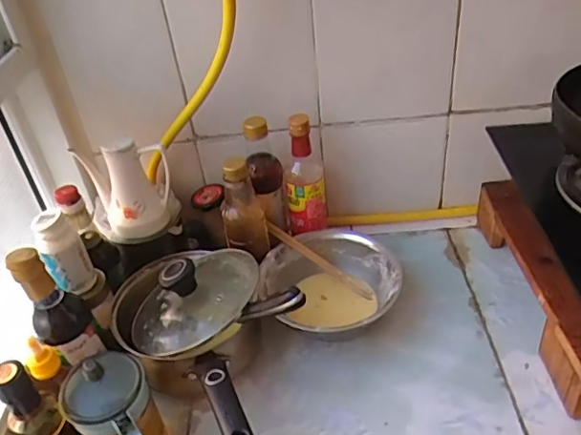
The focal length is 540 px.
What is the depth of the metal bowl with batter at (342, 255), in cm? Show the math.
Opposite edges: (258, 282), (402, 282)
True size ≈ 21.6 cm
Size in pixels = 402 − 258 = 144 px
Distance from the camera = focal length × true size / size in pixels = 540 × 21.6 / 144 = 81.0 cm
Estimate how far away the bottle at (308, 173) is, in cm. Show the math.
Opposite edges: (297, 113), (310, 231)
True size ≈ 19.1 cm
Size in pixels = √((310 − 297)² + (231 − 113)²) = 119 px
Distance from the camera = focal length × true size / size in pixels = 540 × 19.1 / 119 = 86.7 cm
